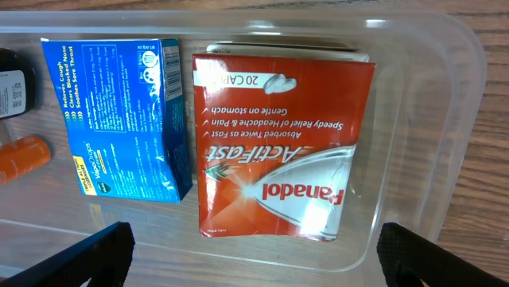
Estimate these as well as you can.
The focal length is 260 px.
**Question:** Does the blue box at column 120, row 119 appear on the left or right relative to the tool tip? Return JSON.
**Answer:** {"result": "left"}

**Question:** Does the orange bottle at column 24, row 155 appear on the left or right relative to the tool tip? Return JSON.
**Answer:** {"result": "left"}

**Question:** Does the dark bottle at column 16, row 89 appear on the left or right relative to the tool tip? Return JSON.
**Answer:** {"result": "left"}

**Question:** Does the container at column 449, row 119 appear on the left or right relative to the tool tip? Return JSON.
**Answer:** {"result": "right"}

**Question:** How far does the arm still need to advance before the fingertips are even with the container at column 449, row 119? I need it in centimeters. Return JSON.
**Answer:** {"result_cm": 8.6}

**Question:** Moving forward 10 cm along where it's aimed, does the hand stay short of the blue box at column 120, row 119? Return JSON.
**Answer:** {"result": false}

